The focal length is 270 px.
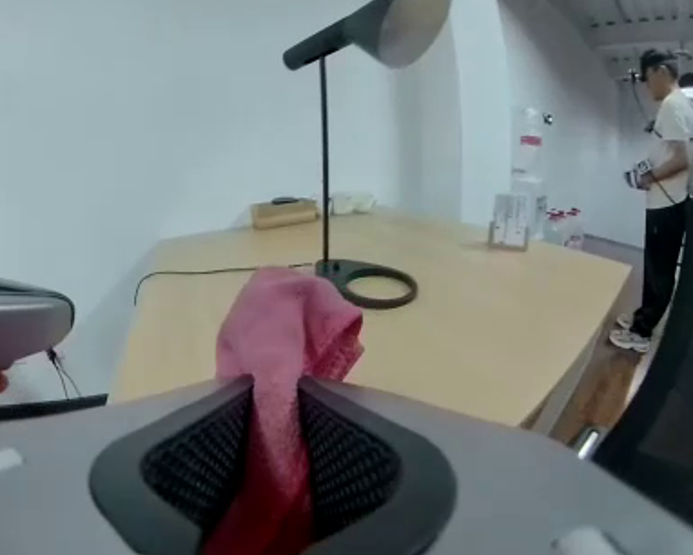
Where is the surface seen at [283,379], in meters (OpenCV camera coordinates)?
(-0.023, 0.040, 0.102)

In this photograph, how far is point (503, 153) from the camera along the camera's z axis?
138.8 centimetres

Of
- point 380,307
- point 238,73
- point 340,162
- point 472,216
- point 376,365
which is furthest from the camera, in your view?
point 472,216

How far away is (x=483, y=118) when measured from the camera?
1.23 meters

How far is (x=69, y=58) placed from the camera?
1.522 feet

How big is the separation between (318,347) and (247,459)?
54mm

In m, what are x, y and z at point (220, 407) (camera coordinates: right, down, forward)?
(-0.038, 0.043, 0.078)

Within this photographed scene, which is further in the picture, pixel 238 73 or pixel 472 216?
pixel 472 216

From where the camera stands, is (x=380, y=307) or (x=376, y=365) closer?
(x=376, y=365)

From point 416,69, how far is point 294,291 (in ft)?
5.08

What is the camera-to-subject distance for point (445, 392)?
0.945 feet

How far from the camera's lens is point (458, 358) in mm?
335

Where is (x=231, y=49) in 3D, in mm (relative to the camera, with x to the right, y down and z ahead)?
(-404, -872, 770)

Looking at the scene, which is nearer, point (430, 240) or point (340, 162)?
point (430, 240)

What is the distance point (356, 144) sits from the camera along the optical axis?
1187 millimetres

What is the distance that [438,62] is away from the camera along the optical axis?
109.6 cm

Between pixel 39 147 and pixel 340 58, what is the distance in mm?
1299

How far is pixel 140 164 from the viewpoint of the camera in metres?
0.76

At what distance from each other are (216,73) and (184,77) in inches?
4.99

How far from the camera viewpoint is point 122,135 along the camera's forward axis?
0.69 m

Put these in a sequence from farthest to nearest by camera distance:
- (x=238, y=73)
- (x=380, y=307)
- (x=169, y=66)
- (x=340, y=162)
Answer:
(x=340, y=162) → (x=238, y=73) → (x=169, y=66) → (x=380, y=307)

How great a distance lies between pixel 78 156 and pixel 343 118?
1106 mm

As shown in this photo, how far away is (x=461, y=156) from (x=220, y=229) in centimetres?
114.3
